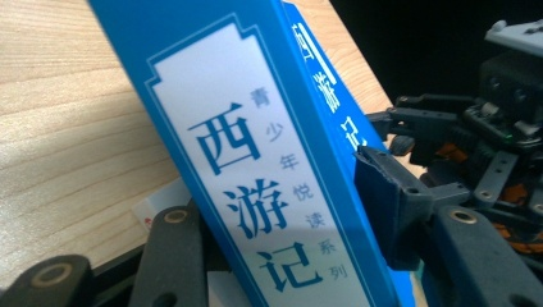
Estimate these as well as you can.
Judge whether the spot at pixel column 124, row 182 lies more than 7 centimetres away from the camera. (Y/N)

Y

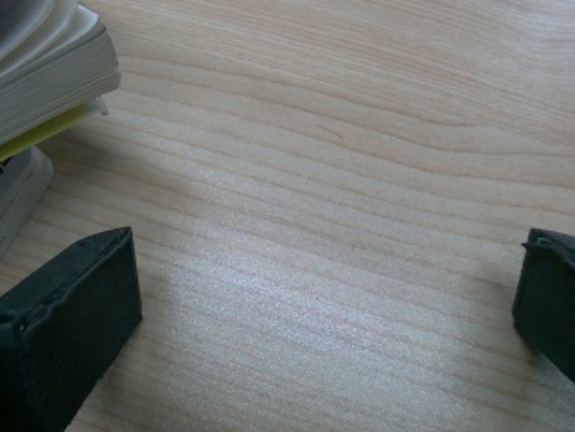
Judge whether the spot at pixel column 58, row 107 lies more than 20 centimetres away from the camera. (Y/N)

N

